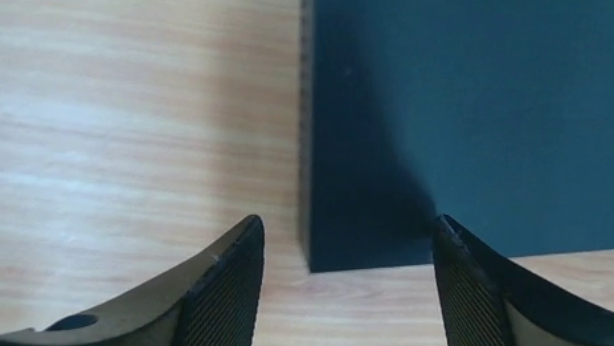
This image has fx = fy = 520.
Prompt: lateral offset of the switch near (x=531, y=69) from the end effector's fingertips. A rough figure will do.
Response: Right 53mm

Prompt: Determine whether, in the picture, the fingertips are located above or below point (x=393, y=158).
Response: Below

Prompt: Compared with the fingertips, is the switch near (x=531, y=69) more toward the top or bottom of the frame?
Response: Top

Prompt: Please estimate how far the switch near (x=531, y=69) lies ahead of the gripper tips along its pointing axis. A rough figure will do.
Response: 35mm

